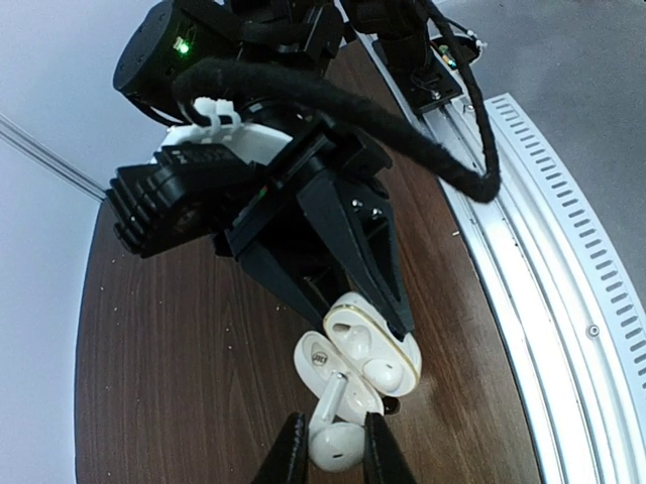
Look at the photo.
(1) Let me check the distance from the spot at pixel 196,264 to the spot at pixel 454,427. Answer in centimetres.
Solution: roughly 37.5 centimetres
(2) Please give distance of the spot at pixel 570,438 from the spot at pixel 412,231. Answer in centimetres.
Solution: They're about 23.9 centimetres apart.
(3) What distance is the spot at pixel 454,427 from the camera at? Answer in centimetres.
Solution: Looks like 24.0 centimetres.
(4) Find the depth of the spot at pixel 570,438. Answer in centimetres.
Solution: It's roughly 19.2 centimetres from the lens.
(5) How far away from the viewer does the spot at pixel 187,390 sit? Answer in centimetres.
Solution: Looks like 36.9 centimetres.
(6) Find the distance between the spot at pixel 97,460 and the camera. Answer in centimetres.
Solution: 39.2 centimetres, roughly.
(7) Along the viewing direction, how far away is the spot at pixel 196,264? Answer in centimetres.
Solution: Somewhere near 44.6 centimetres.
